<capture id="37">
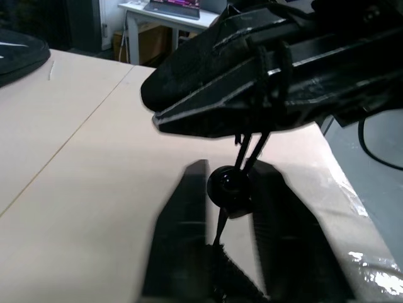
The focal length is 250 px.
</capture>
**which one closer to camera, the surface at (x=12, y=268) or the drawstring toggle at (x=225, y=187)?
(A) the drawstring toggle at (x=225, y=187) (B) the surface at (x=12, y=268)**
(A)

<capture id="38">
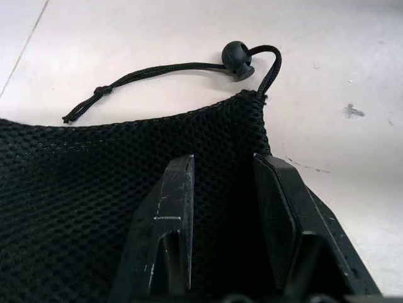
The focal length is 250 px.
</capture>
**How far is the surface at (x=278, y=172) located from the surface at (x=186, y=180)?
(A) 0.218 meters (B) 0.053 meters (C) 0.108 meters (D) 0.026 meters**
(D)

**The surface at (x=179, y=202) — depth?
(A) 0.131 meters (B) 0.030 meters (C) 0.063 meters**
(C)

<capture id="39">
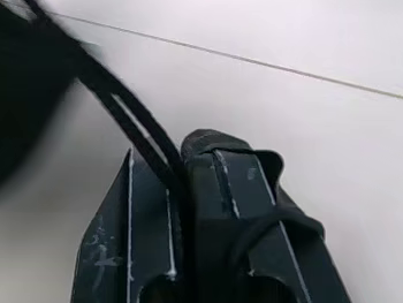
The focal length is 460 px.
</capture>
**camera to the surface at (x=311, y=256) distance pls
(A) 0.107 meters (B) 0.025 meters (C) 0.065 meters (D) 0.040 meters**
(C)

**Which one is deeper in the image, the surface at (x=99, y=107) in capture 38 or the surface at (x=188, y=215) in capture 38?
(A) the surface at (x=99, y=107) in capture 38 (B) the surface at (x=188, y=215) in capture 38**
(A)

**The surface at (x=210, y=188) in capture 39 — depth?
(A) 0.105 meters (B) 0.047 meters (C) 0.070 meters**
(C)

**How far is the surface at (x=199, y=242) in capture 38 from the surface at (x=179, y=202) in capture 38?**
0.028 meters

